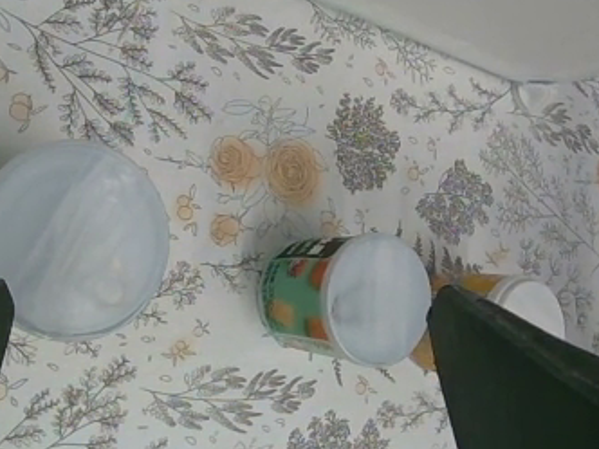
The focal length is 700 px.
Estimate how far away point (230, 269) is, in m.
0.391
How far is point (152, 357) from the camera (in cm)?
36.4
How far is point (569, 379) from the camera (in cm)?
9.4
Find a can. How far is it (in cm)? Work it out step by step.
Position in the image: (343, 298)
Endpoints: (333, 355), (355, 237)
Size in the image = √((355 - 333)² + (355 - 237)²) = 120 px
Actual size ≈ 6.0 cm
Distance from the camera = focal length × actual size / size in the image = 700 × 6.0 / 120 = 35.0 cm
